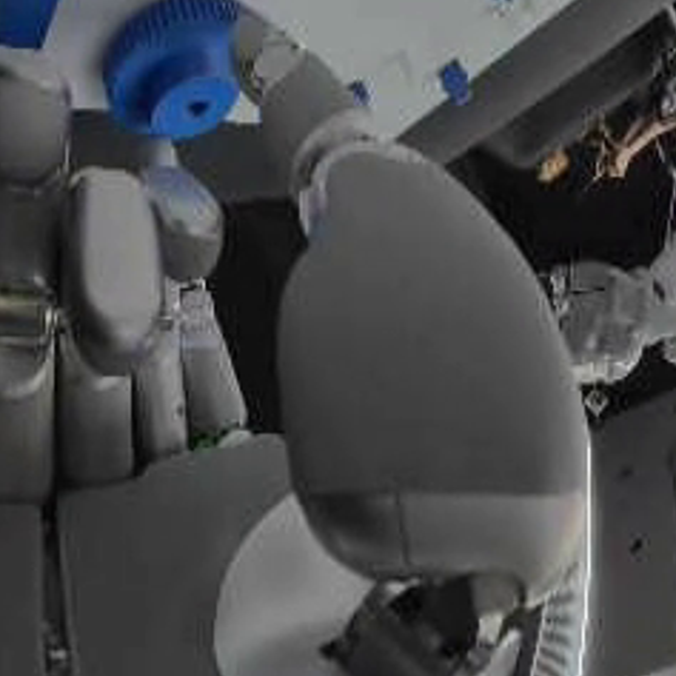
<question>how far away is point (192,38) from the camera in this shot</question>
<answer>Somewhere near 99 millimetres.</answer>
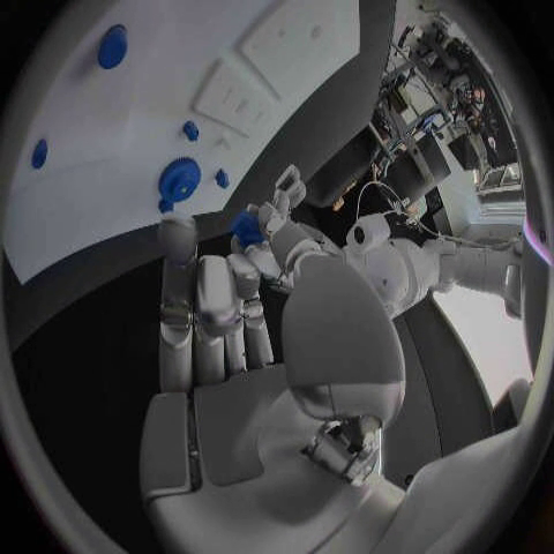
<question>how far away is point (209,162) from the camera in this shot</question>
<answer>Somewhere near 196 millimetres.</answer>
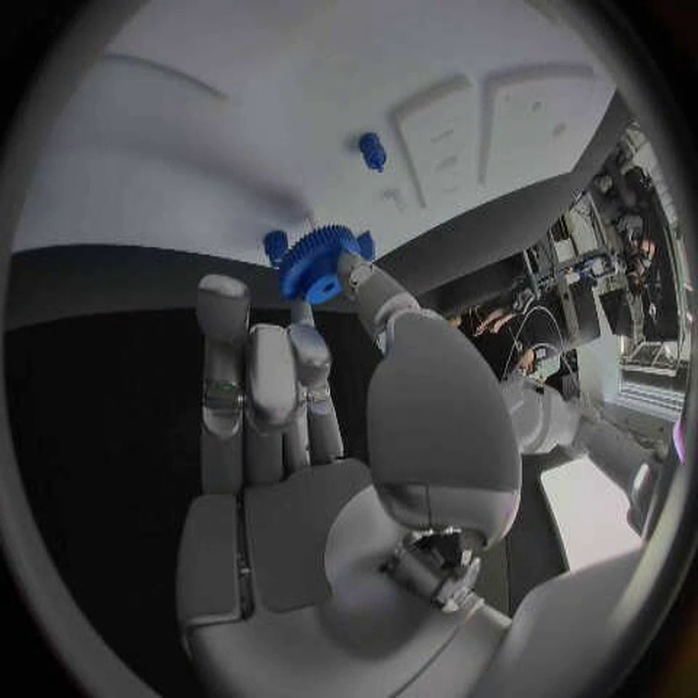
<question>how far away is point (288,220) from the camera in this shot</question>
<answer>Somewhere near 146 millimetres.</answer>
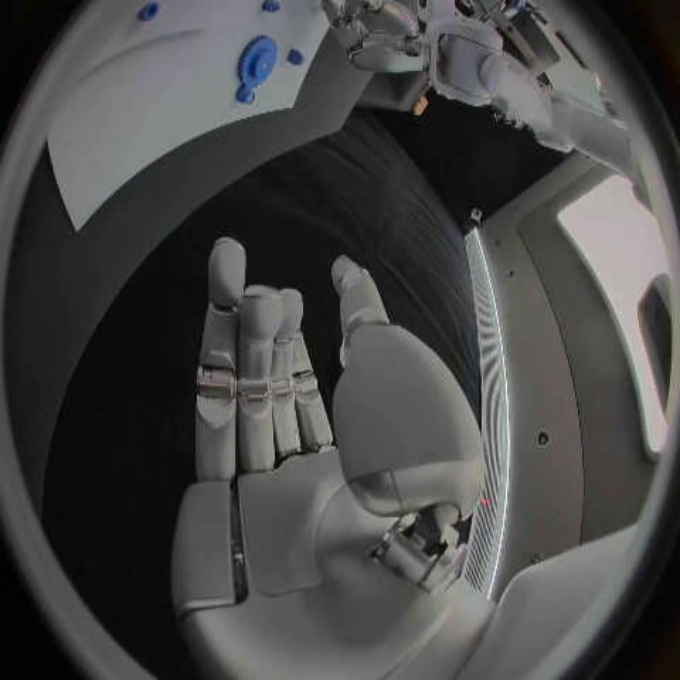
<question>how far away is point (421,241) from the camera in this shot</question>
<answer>Somewhere near 1371 millimetres.</answer>
